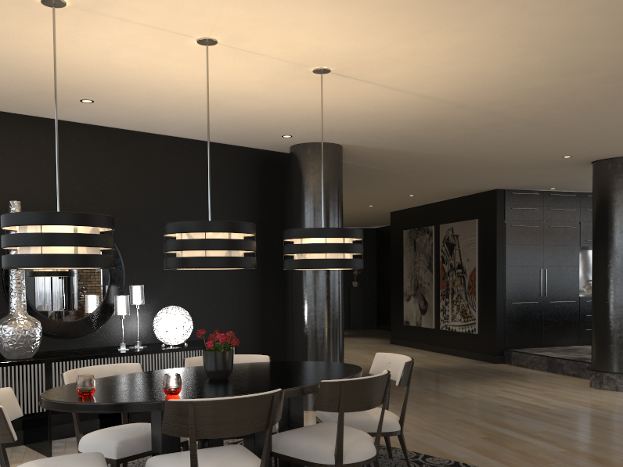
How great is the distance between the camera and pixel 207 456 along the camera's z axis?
3445 millimetres

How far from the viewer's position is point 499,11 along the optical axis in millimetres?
3764

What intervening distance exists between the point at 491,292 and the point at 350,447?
7.62m

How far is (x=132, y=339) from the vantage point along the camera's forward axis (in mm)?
6275

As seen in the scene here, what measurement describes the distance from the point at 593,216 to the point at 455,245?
3.63 meters

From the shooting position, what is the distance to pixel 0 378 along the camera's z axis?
16.1 feet

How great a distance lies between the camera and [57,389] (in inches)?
144

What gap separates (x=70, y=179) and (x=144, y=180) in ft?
2.31

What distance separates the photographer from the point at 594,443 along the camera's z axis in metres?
5.51

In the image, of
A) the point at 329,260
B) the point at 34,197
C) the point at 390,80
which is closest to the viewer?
the point at 329,260

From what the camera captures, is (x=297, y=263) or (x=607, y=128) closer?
(x=297, y=263)

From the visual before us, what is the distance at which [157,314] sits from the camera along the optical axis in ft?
19.8

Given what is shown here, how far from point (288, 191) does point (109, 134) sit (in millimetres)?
2114

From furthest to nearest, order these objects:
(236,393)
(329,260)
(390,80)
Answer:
(390,80), (329,260), (236,393)

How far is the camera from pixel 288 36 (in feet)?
13.4

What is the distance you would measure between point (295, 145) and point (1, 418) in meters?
4.73

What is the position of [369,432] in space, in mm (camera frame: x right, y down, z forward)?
(388, 1320, 4477)

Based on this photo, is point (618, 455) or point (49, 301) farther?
point (49, 301)

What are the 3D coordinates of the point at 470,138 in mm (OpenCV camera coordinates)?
(1575, -934, 7019)

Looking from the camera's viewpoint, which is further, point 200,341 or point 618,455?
point 200,341

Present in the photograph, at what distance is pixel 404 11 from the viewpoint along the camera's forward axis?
3.74 metres

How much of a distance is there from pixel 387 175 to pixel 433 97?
3982mm

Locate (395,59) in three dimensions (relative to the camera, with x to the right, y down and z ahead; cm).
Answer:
(53, -109, 452)
